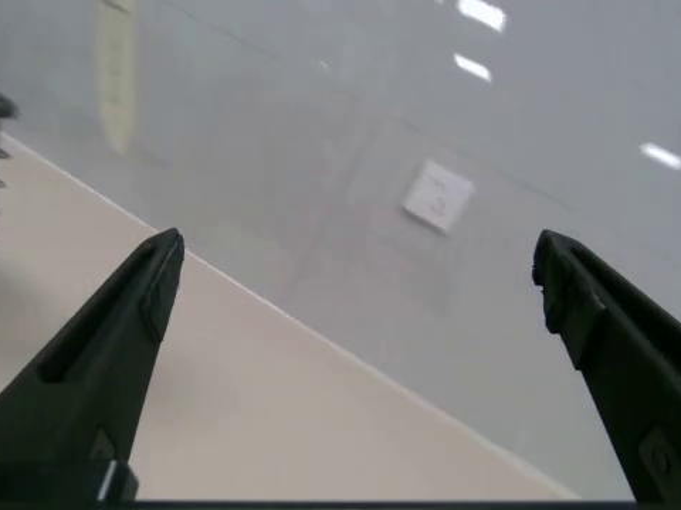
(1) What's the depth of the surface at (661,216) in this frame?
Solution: 64.7cm.
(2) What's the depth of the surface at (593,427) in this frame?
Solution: 73.9cm.
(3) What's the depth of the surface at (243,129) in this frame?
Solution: 80.2cm.
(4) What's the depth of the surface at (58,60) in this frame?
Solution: 89.3cm.
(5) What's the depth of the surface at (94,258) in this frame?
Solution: 63.7cm.
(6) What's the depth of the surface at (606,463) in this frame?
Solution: 75.0cm.
